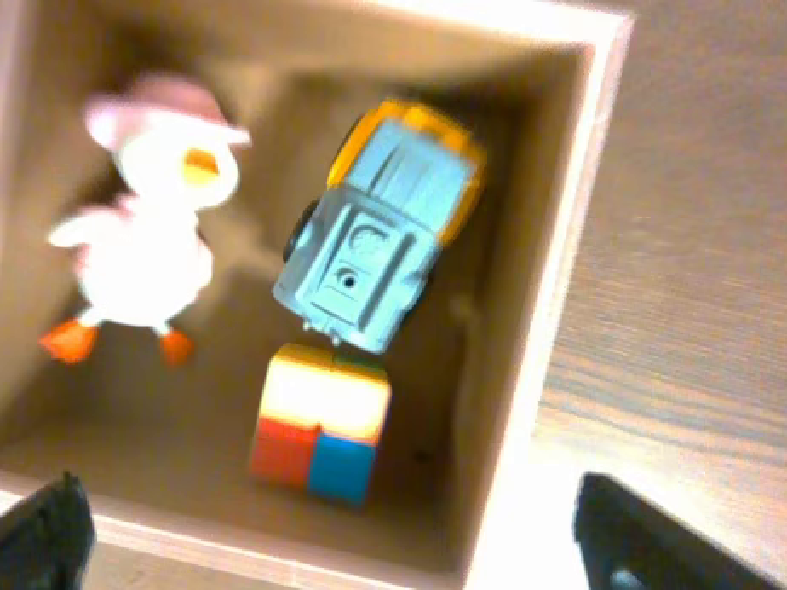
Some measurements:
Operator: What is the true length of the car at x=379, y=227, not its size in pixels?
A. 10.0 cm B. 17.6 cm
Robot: A. 10.0 cm
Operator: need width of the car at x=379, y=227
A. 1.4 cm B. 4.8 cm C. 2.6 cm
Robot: B. 4.8 cm
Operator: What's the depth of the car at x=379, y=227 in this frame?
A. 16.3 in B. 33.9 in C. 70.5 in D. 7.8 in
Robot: D. 7.8 in
